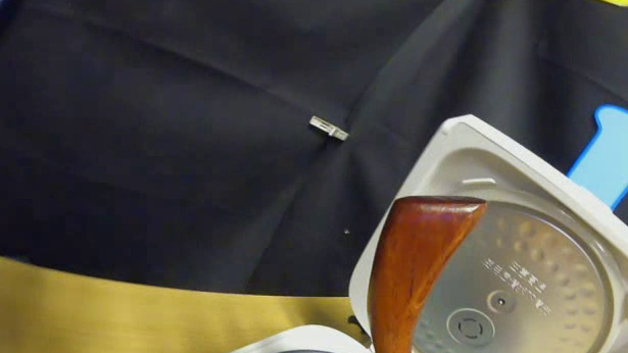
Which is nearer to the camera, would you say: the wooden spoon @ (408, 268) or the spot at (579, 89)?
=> The wooden spoon @ (408, 268) is in front.
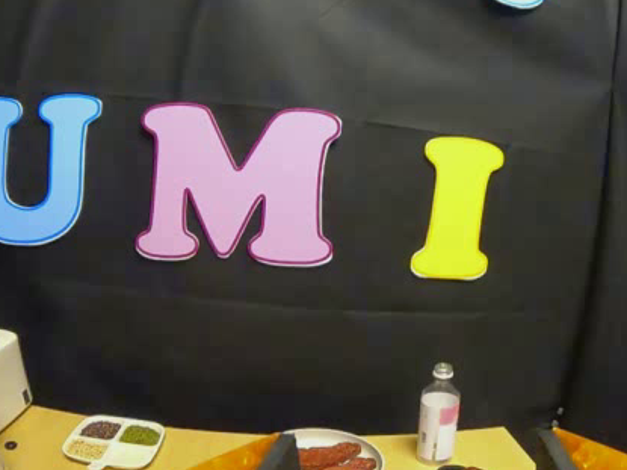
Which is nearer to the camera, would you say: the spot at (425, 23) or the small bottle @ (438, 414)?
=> The small bottle @ (438, 414) is in front.
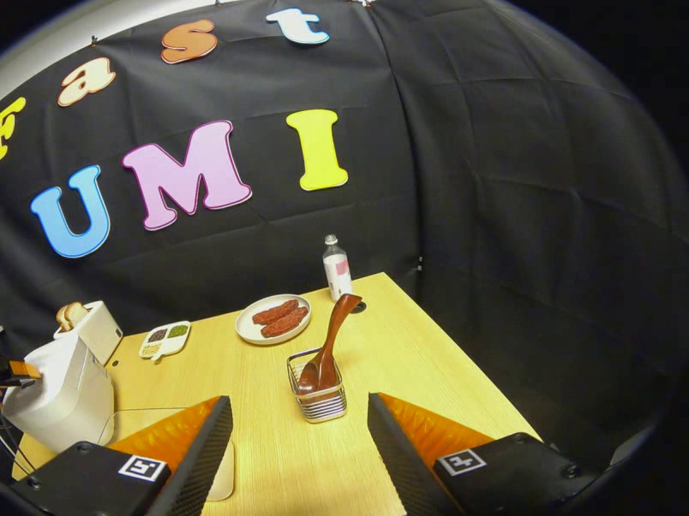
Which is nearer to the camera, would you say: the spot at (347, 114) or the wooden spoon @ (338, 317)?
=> The wooden spoon @ (338, 317) is in front.
